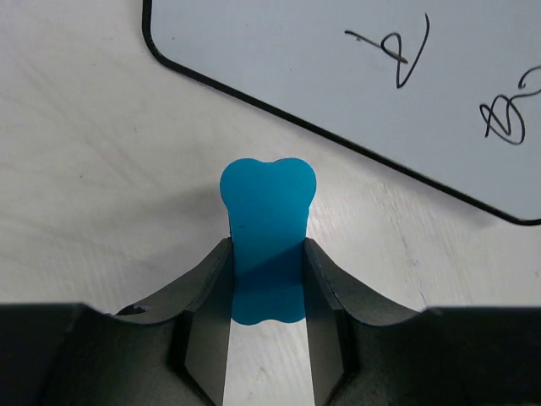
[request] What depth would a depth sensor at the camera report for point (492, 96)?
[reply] Looking through the camera, point (492, 96) is about 10.9 inches away.
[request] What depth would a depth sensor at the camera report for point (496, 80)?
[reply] Looking through the camera, point (496, 80) is about 11.0 inches away.
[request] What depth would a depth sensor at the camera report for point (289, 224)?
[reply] Looking through the camera, point (289, 224) is about 5.3 inches away.
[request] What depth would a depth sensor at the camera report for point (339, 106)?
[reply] Looking through the camera, point (339, 106) is about 9.7 inches away.
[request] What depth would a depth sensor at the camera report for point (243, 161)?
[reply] Looking through the camera, point (243, 161) is about 5.1 inches away.
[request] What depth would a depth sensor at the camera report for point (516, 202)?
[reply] Looking through the camera, point (516, 202) is about 10.6 inches away.
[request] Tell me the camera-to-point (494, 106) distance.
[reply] From the lens, point (494, 106) is about 10.9 inches away.
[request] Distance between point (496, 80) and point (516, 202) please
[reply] The distance from point (496, 80) to point (516, 202) is 4.1 inches.
